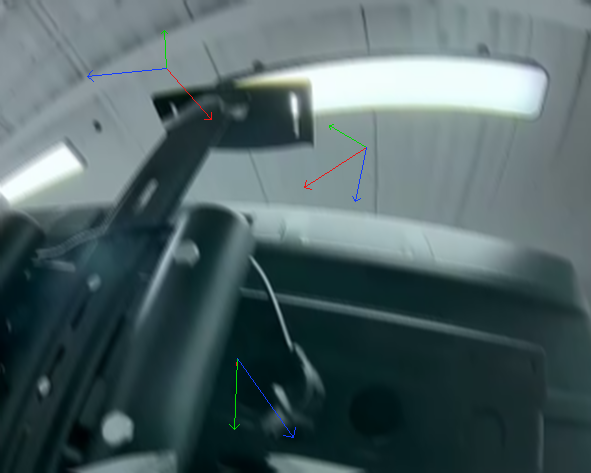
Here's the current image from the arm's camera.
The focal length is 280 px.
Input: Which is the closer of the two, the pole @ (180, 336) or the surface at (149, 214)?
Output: The pole @ (180, 336) is nearer.
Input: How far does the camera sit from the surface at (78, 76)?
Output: Approximately 132.8 cm.
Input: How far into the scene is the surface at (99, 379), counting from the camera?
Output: Roughly 13.3 cm.
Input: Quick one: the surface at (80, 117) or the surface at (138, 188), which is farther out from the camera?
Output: The surface at (80, 117) is farther.
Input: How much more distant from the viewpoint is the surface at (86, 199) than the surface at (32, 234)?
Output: I'd say 197.3 cm.
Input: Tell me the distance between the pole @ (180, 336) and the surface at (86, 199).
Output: Approximately 278.5 cm.
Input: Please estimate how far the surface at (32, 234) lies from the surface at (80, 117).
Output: Straight line: 195.1 cm.
